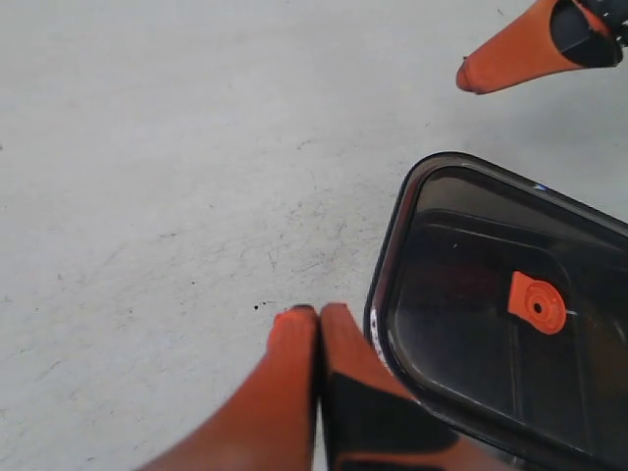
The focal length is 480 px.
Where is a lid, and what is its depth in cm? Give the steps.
Pixel: (496, 313)
Opposite edges: (478, 438), (559, 194)
Span in the image = √((559 − 478)² + (438 − 194)²) = 257 px
Physical span ≈ 16.4 cm
Distance = focal length × physical span / span in the image = 480 × 16.4 / 257 = 30.6 cm
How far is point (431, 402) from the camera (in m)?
0.28
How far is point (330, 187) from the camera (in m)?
0.35
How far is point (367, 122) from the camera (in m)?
0.39
